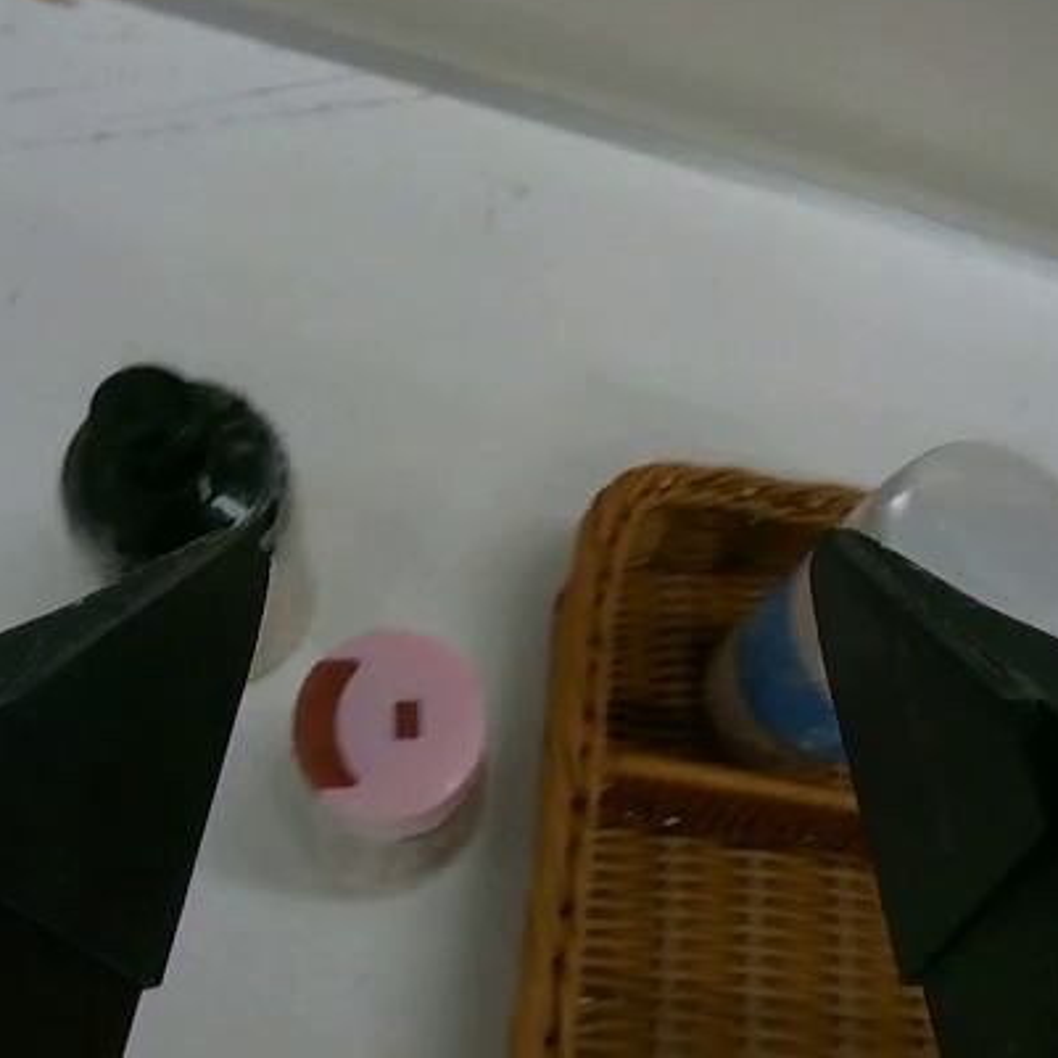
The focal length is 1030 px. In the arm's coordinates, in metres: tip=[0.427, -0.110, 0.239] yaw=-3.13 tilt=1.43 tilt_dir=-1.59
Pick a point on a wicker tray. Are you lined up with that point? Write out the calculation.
Wicker tray: pixel (705, 919)
Spot straight below the gripper: (451, 758)
Gap right in the image ≈ 0.093 m
Gap up in the image ≈ -0.024 m
Image right, in the arm's axes = (cos(yaw), sin(yaw)) = (cos(-3.13), sin(-3.13)) = (-1.000, -0.012)
Image up, in the arm's axes = (-sin(yaw), cos(yaw)) = (0.012, -1.000)
Move = gap right × image right + gap up × image up = 0.093 × (-1.000, -0.012) + (-0.024) × (0.012, -1.000) = (-0.093, 0.023) m
Goal = tip + move = (0.427, -0.110) + (-0.093, 0.023) = (0.334, -0.087) m
Distance to move = √((-0.093)² + 0.023²) = 0.096 m
Lined up (within 0.02 m)? 0.096 ≥ 0.02, so no
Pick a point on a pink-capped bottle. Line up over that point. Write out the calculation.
Pink-capped bottle: pixel (389, 716)
Spot straight below the gripper: (451, 758)
Gap right in the image ≈ -0.016 m
Gap up in the image ≈ 0.009 m
Image right, in the arm's axes = (cos(yaw), sin(yaw)) = (cos(-3.13), sin(-3.13)) = (-1.000, -0.012)
Image up, in the arm's axes = (-sin(yaw), cos(yaw)) = (0.012, -1.000)
Move = gap right × image right + gap up × image up = -0.016 × (-1.000, -0.012) + 0.009 × (0.012, -1.000) = (0.016, -0.009) m
Goal = tip + move = (0.427, -0.110) + (0.016, -0.009) = (0.443, -0.119) m
Distance to move = √(0.016² + (-0.009)²) = 0.018 m
Lined up before moving (within 0.02 m)? 0.018 < 0.02, so yes
